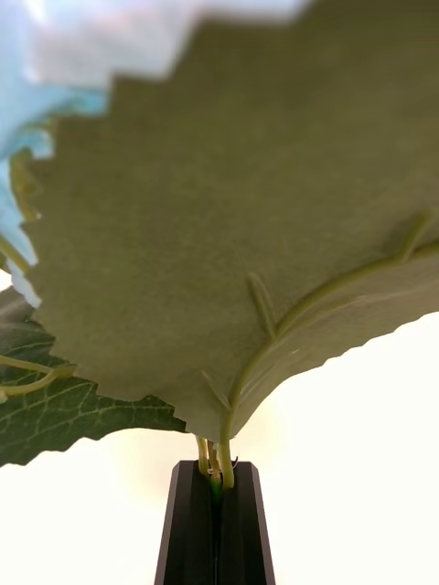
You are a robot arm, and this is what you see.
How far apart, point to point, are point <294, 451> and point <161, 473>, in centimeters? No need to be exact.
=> It's about 12cm.
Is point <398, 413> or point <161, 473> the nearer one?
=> Point <161, 473> is nearer.
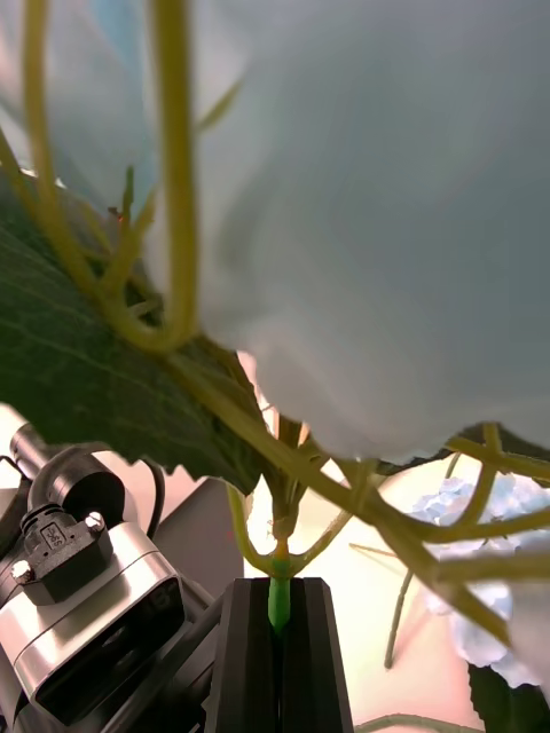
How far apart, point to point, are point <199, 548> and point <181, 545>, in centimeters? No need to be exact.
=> It's about 22cm.
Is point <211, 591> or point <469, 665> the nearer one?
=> Point <469, 665> is nearer.
